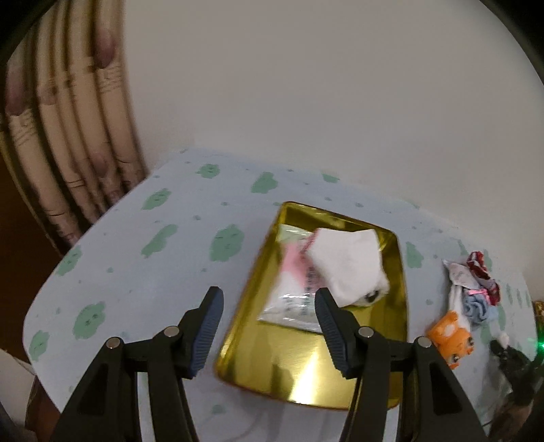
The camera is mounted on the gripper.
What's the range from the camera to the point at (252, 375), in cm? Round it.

It's about 16 centimetres away.

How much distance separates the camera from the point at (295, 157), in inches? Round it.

That's 16 inches.

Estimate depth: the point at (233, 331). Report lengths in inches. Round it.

Estimated at 6 inches.

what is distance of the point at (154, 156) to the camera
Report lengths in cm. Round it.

Somewhere near 55 centimetres.

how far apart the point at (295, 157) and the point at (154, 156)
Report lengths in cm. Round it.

It's about 44 centimetres.

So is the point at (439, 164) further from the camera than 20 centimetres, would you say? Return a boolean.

true

